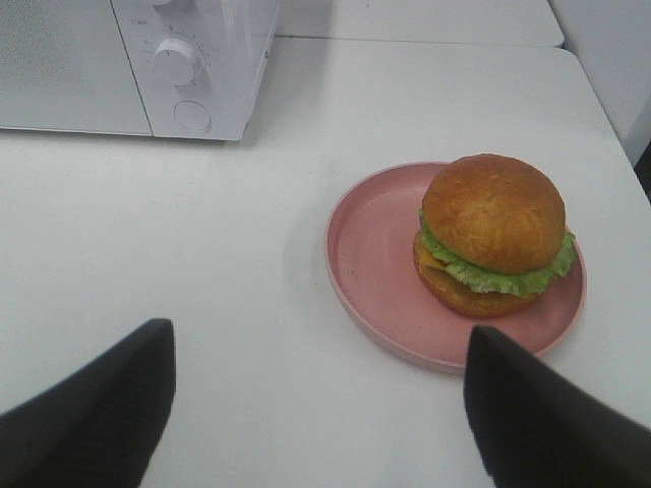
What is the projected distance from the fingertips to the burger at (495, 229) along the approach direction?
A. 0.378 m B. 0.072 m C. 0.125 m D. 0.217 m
D

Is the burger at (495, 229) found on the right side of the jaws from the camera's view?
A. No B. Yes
B

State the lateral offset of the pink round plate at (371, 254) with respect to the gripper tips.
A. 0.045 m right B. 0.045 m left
A

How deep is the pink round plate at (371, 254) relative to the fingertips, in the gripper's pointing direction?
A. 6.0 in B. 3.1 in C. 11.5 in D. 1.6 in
C

